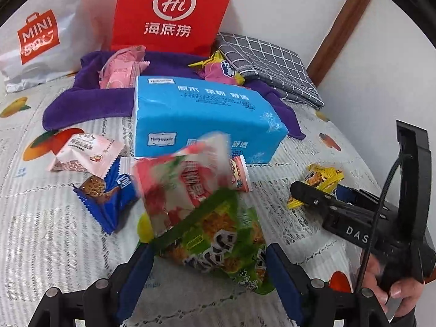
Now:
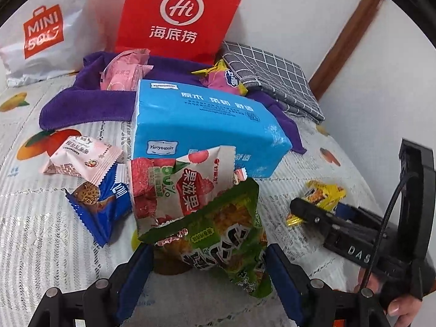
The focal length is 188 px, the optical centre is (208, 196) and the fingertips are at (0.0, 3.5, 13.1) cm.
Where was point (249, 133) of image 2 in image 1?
[245, 121]
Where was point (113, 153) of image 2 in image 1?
[116, 147]
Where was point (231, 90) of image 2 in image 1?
[227, 81]
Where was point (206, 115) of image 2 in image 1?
[202, 107]
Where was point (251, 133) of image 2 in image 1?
[247, 121]
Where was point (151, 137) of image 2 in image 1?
[151, 130]
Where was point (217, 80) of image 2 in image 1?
[214, 71]
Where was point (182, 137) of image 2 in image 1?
[181, 128]
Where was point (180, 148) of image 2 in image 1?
[180, 138]
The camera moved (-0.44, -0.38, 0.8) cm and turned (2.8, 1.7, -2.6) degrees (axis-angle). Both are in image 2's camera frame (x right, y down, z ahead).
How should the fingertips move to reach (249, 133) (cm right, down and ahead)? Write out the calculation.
In image 1: (245, 121)
Lens distortion: small
Without the rotation = (245, 121) rotated by (-2.8, -1.7, 2.6) degrees = (242, 133)
Disparity in x = 242 − 249 = -7 px, too small to triangulate
Estimated depth ≈ 15.4 cm
Right of the camera ≈ 3.5 cm
Down from the camera ≈ -5.4 cm
Offset = (right, down, depth) − fingertips = (3.5, -5.4, 15.4) − (0.0, 3.5, 13.1) = (3.5, -8.9, 2.3) cm
Is that point where the fingertips would close? no
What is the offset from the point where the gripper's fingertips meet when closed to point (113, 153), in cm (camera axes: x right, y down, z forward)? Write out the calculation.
In image 1: (116, 147)
Lens distortion: too large to triangulate
Estimated depth ≈ 14.5 cm
Right of the camera ≈ -8.2 cm
Down from the camera ≈ -3.7 cm
Offset = (right, down, depth) − fingertips = (-8.2, -3.7, 14.5) − (0.0, 3.5, 13.1) = (-8.2, -7.2, 1.4) cm
Is that point where the fingertips would close? no
